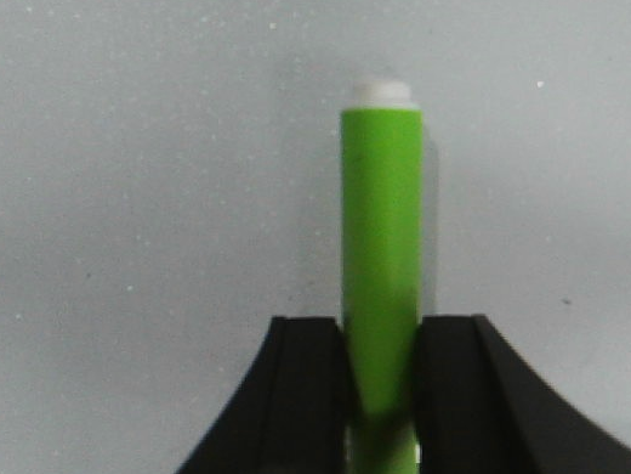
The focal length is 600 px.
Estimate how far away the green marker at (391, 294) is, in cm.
10.5
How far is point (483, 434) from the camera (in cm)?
8.4
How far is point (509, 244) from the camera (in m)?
0.125
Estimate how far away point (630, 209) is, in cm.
12.4
